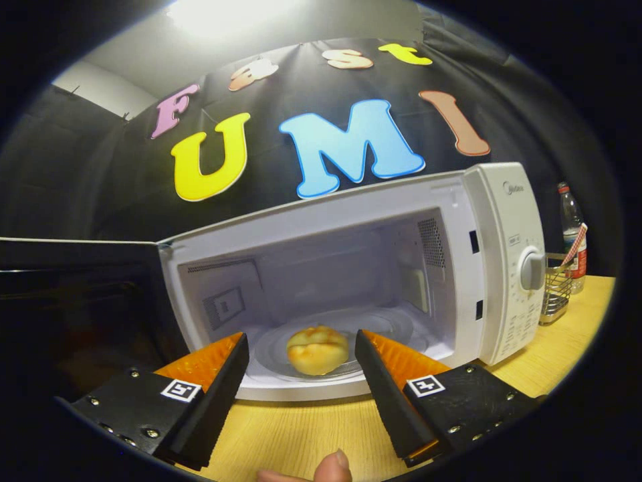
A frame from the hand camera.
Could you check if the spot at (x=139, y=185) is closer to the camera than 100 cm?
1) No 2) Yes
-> 2) Yes
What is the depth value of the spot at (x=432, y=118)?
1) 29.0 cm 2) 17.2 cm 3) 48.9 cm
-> 3) 48.9 cm
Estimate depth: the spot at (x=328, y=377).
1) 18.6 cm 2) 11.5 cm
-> 1) 18.6 cm
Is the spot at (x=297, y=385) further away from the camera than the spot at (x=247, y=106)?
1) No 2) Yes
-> 1) No
